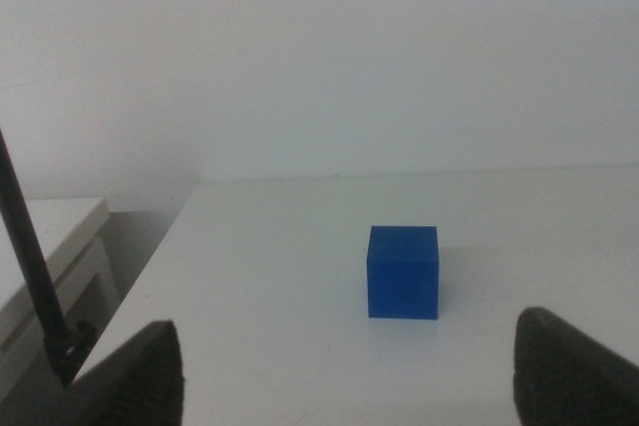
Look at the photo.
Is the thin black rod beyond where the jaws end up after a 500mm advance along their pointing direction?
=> nope
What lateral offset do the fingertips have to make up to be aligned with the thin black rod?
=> left 247mm
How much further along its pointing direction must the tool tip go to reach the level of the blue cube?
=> 248mm
